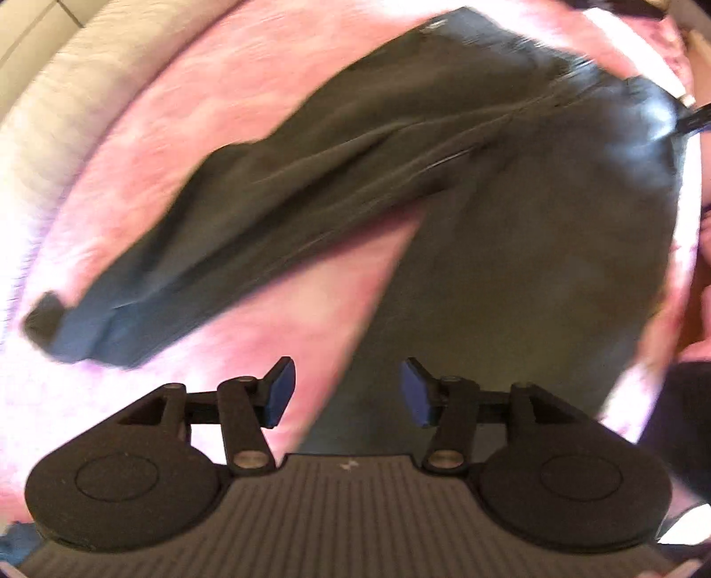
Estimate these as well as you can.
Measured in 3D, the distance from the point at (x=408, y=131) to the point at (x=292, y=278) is 157 millimetres.
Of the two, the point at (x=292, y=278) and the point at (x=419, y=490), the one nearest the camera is the point at (x=419, y=490).
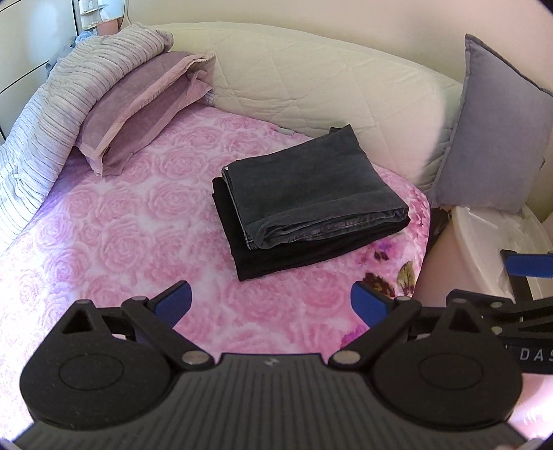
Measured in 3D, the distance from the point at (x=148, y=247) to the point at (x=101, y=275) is 122 millimetres.
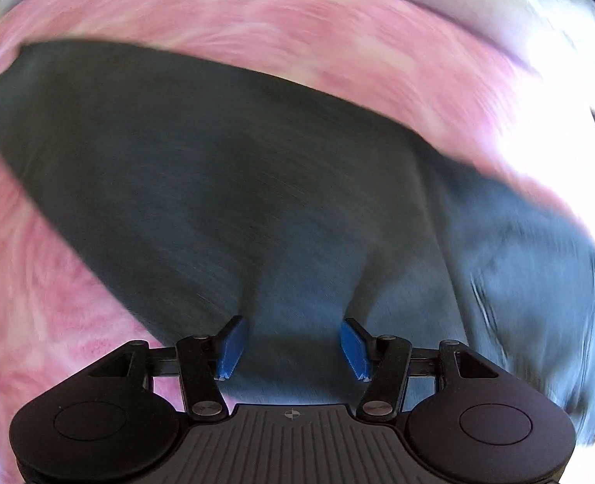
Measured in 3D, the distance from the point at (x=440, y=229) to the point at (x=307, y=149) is 114 millimetres.
